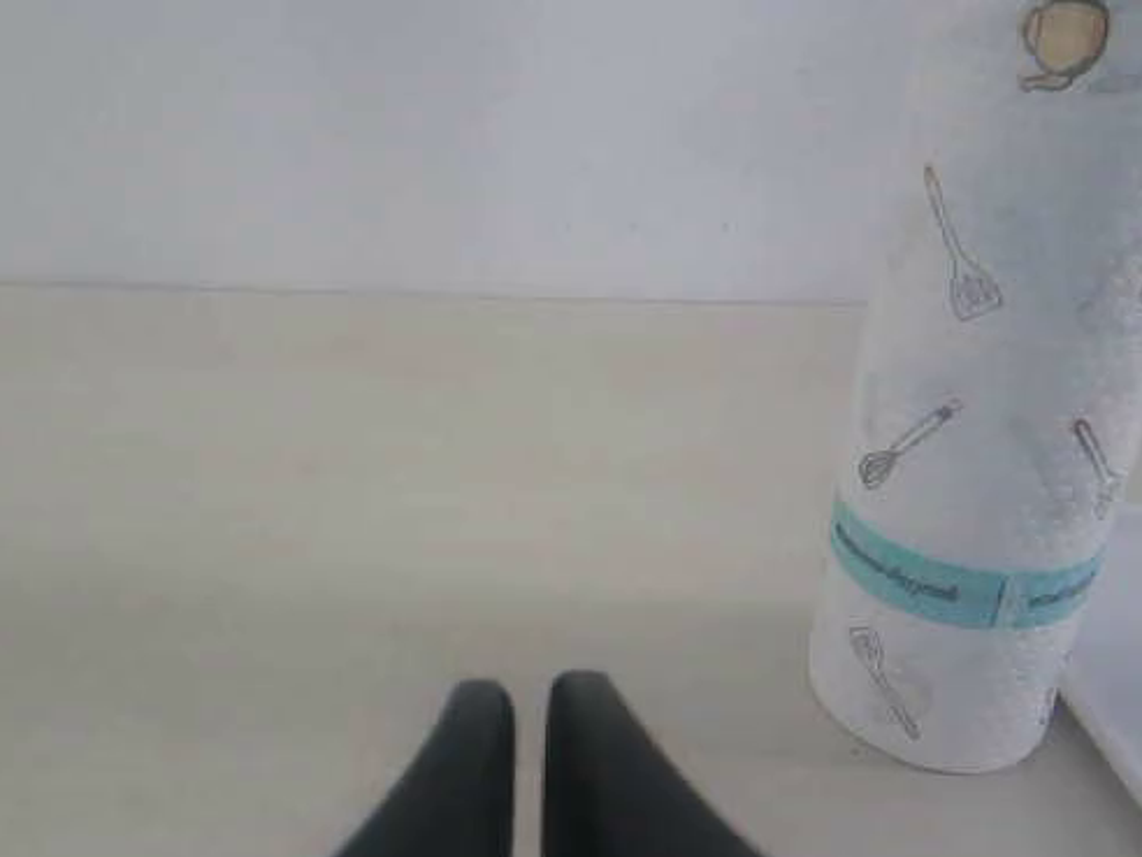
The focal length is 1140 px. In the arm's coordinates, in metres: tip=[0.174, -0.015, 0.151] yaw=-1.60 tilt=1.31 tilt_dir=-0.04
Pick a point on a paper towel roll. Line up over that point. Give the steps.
Paper towel roll: pixel (1022, 395)
Going straight down, the gripper lands: below the image
Error right in the image ≈ 0.128 m
Error up in the image ≈ 0.178 m
Image right, in the arm's axes = (cos(yaw), sin(yaw)) = (cos(-1.60), sin(-1.60)) = (-0.029, -1.000)
Image up, in the arm's axes = (-sin(yaw), cos(yaw)) = (1.000, -0.029)
Move = error right × image right + error up × image up = 0.128 × (-0.029, -1.000) + 0.178 × (1.000, -0.029) = (0.174, -0.133) m
Target = tip + move = (0.174, -0.015) + (0.174, -0.133) = (0.348, -0.148) m
Length of the move = √(0.174² + (-0.133)²) = 0.219 m
Lined up to begin with (within 0.02 m)? 0.219 ≥ 0.02, so no
